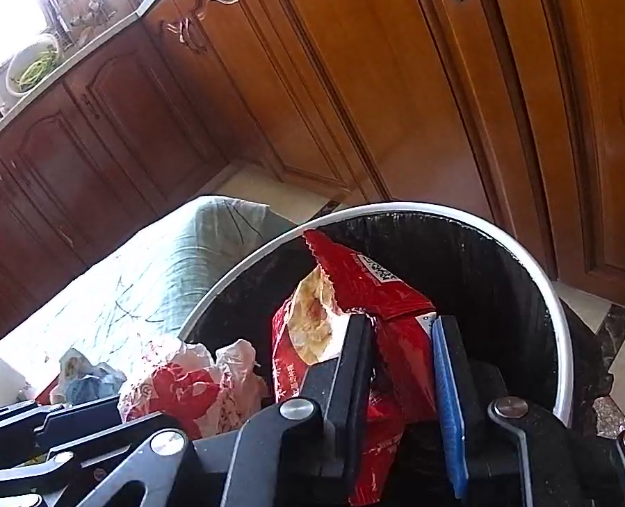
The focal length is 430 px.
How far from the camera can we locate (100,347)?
1.089ft

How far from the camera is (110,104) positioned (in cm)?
132.4

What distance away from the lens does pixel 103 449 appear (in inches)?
4.82

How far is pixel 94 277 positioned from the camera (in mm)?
447

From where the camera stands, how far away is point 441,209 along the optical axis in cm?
19.6

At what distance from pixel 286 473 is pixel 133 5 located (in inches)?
76.94

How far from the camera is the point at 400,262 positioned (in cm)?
22.8

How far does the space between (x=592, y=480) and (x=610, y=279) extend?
568mm

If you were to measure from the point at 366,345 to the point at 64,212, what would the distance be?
5.112 feet

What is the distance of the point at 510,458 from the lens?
6.8 cm

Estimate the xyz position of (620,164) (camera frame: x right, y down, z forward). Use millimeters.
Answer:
(324, -92, 362)

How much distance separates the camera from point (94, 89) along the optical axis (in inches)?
50.22

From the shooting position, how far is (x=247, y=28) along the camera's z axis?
2.501 feet

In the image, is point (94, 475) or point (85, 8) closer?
point (94, 475)

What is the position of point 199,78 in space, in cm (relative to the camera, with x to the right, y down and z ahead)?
(-36.7, -52.1, 121.1)

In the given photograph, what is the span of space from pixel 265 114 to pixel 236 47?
19.8 centimetres

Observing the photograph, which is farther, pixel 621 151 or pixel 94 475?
pixel 621 151

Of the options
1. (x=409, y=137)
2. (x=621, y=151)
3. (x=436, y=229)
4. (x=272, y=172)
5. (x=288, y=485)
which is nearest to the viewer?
(x=288, y=485)

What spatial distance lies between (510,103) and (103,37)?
1.375 metres

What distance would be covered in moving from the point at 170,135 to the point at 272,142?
56.8 cm

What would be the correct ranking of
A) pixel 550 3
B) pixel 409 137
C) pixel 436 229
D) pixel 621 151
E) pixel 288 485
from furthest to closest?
1. pixel 409 137
2. pixel 621 151
3. pixel 550 3
4. pixel 436 229
5. pixel 288 485

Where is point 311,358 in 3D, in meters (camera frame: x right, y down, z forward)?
(-0.001, 0.034, 0.138)

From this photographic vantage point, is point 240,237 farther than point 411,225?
Yes
